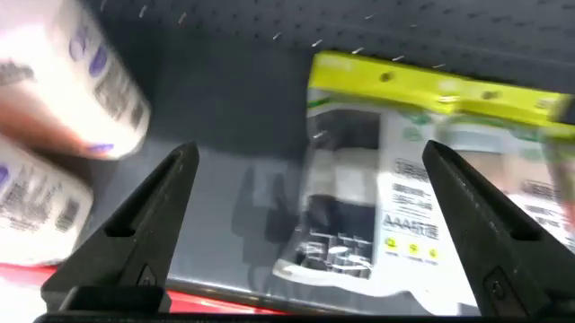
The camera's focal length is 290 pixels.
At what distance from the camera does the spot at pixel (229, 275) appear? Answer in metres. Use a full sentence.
In camera coordinates, the spot at pixel (229, 275) has a depth of 0.276 m.

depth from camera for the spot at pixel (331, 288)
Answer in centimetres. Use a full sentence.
The z-distance from the camera to the spot at pixel (331, 288) is 27.3 cm.

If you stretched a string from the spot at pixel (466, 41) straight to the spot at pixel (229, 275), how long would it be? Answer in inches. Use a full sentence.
The distance separating the spot at pixel (466, 41) and the spot at pixel (229, 275) is roughly 14.1 in.

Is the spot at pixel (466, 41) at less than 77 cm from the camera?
yep

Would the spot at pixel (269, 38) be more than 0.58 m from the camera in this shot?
nope

